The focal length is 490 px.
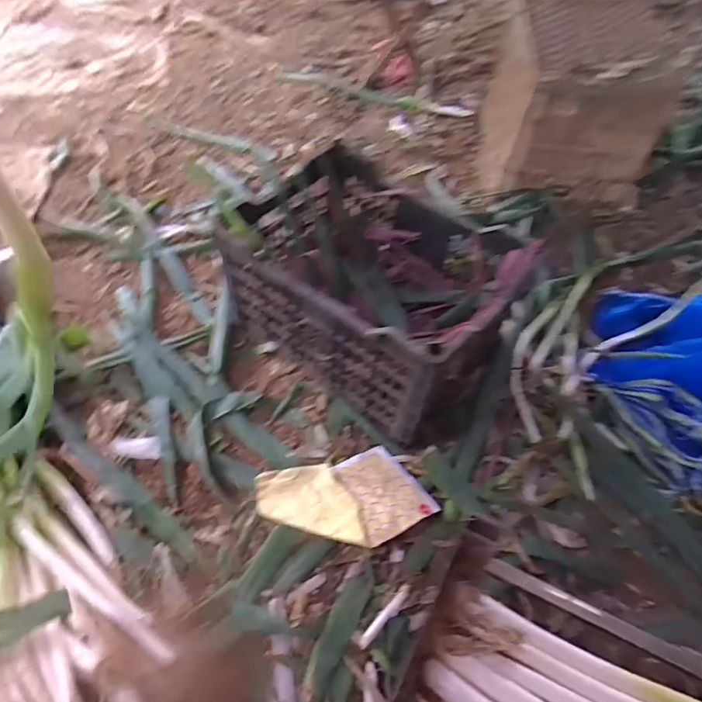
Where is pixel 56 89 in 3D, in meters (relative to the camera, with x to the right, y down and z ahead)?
(-0.940, -0.821, 1.607)

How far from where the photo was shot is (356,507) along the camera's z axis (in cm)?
73.8

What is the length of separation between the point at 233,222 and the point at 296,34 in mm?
1425

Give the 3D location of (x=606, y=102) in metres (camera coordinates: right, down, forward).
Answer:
(0.533, -0.515, 1.094)

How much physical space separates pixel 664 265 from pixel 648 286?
93 mm

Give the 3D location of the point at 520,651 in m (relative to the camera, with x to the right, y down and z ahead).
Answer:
(0.186, 0.332, 0.512)

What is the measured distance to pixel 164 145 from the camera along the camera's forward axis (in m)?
1.429

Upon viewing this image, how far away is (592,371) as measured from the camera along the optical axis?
3.181 ft

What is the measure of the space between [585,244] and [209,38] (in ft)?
5.004

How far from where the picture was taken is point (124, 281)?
3.489 ft

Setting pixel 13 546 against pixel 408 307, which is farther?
pixel 408 307

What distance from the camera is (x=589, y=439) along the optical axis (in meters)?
0.877

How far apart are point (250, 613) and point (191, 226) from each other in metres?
0.867

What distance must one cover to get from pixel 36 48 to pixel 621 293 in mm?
1936

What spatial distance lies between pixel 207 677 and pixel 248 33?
80.75 inches

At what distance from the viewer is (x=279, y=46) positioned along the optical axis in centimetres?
184.2

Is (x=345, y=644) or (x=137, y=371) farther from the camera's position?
(x=137, y=371)

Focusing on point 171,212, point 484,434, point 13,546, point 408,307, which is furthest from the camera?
point 171,212

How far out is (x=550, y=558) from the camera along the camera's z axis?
72.6 cm

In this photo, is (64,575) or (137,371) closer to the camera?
(64,575)

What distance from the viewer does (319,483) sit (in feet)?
2.576

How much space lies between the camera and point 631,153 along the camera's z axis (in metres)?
1.157

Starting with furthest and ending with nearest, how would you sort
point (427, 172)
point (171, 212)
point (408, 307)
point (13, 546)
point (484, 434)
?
point (427, 172) > point (171, 212) > point (408, 307) > point (484, 434) > point (13, 546)
